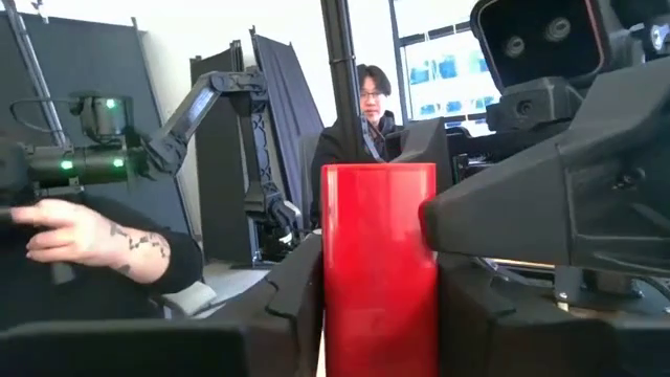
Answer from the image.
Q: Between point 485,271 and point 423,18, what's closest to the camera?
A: Point 485,271 is in front.
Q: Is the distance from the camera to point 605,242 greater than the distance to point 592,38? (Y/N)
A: N
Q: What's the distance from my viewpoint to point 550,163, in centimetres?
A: I'd estimate 7.0 cm.
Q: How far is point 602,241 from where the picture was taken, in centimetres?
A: 6.7 cm, roughly.
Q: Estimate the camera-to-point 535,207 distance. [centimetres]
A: Close to 7.0 cm.
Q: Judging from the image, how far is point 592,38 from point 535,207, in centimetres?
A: Estimated: 10.9 cm.
